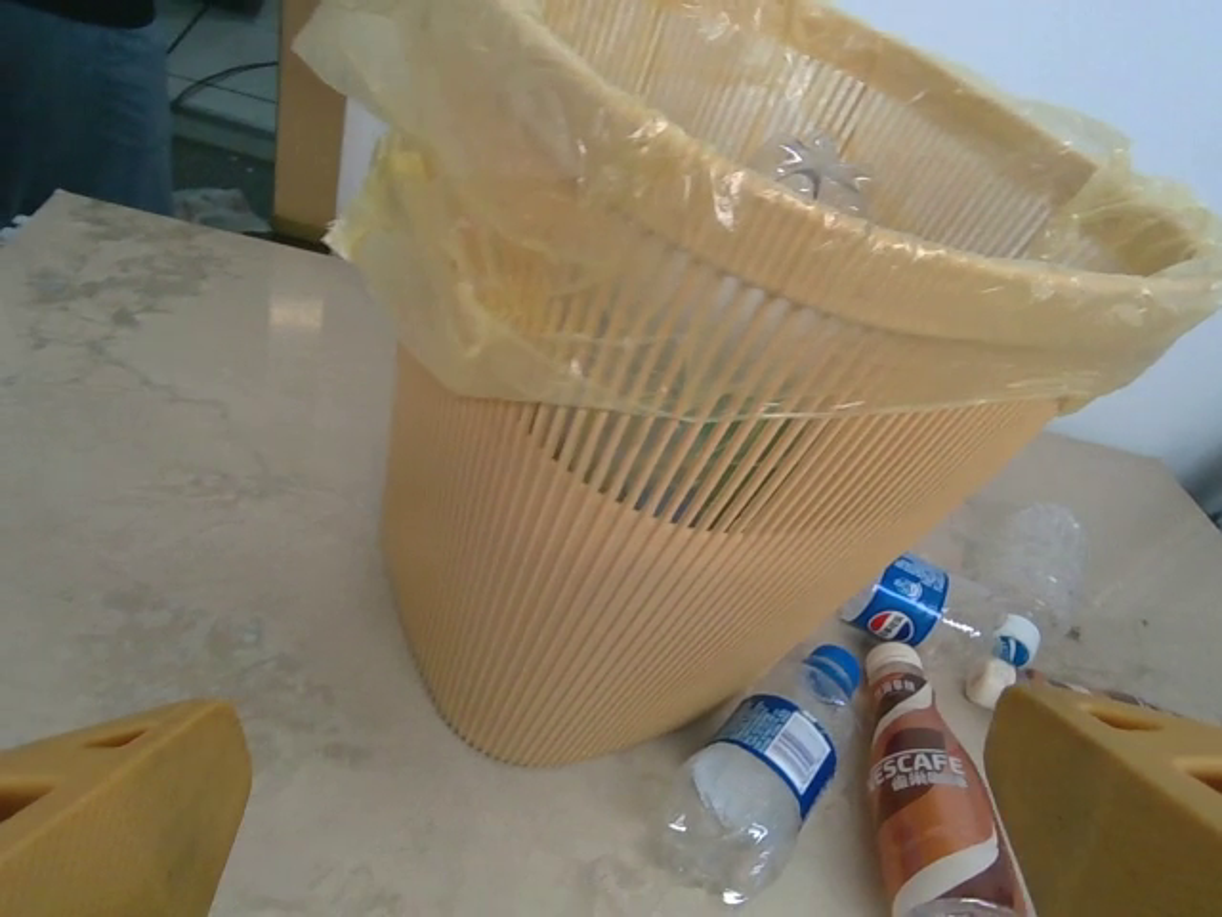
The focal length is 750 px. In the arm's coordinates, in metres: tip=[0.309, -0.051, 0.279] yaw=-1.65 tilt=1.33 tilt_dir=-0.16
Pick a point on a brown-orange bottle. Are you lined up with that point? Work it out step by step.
Brown-orange bottle: at (944, 854)
Where the gripper would land if it went straight down: below the picture
Gap right in the picture: about 0.234 m
Gap up in the picture: about 0.089 m
Picture right, in the arm's axes = (cos(yaw), sin(yaw)) = (cos(-1.65), sin(-1.65)) = (-0.079, -0.997)
Picture up, in the arm's axes = (-sin(yaw), cos(yaw)) = (0.997, -0.079)
Move = gap right * picture right + gap up * picture up = 0.234 * (-0.079, -0.997) + 0.089 * (0.997, -0.079) = (0.070, -0.240) m
Target = tip + move = (0.309, -0.051) + (0.070, -0.240) = (0.379, -0.291) m
Length of the move = sqrt(0.070^2 + (-0.240)^2) = 0.250 m
Lined up (within 0.02 m)? 0.250 >= 0.02, so no
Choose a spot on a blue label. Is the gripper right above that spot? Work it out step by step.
Blue label: at (766, 726)
Where the gripper would land if it went straight down: below the picture
Gap right in the picture: about 0.153 m
Gap up in the picture: about 0.137 m
Picture right, in the arm's axes = (cos(yaw), sin(yaw)) = (cos(-1.65), sin(-1.65)) = (-0.079, -0.997)
Picture up, in the arm's axes = (-sin(yaw), cos(yaw)) = (0.997, -0.079)
Move = gap right * picture right + gap up * picture up = 0.153 * (-0.079, -0.997) + 0.137 * (0.997, -0.079) = (0.125, -0.163) m
Target = tip + move = (0.309, -0.051) + (0.125, -0.163) = (0.434, -0.214) m
Length of the move = sqrt(0.125^2 + (-0.163)^2) = 0.205 m
Lined up (within 0.02 m)? 0.205 >= 0.02, so no
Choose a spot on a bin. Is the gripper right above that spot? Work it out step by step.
Bin: at (694, 392)
Where the gripper would land if it went straight down: below the picture
Gap right in the picture: about 0.025 m
Gap up in the picture: about 0.097 m
Picture right, in the arm's axes = (cos(yaw), sin(yaw)) = (cos(-1.65), sin(-1.65)) = (-0.079, -0.997)
Picture up, in the arm's axes = (-sin(yaw), cos(yaw)) = (0.997, -0.079)
Move = gap right * picture right + gap up * picture up = 0.025 * (-0.079, -0.997) + 0.097 * (0.997, -0.079) = (0.095, -0.033) m
Target = tip + move = (0.309, -0.051) + (0.095, -0.033) = (0.404, -0.084) m
Length of the move = sqrt(0.095^2 + (-0.033)^2) = 0.101 m
Lined up (within 0.02 m)? 0.101 >= 0.02, so no
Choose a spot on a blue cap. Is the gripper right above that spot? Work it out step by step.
Blue cap: at (846, 669)
Where the gripper would land if it went straight down: below the picture
Gap right in the picture: about 0.216 m
Gap up in the picture: about 0.188 m
Picture right, in the arm's axes = (cos(yaw), sin(yaw)) = (cos(-1.65), sin(-1.65)) = (-0.079, -0.997)
Picture up, in the arm's axes = (-sin(yaw), cos(yaw)) = (0.997, -0.079)
Move = gap right * picture right + gap up * picture up = 0.216 * (-0.079, -0.997) + 0.188 * (0.997, -0.079) = (0.170, -0.230) m
Target = tip + move = (0.309, -0.051) + (0.170, -0.230) = (0.479, -0.281) m
Length of the move = sqrt(0.170^2 + (-0.230)^2) = 0.286 m
Lined up (within 0.02 m)? 0.286 >= 0.02, so no
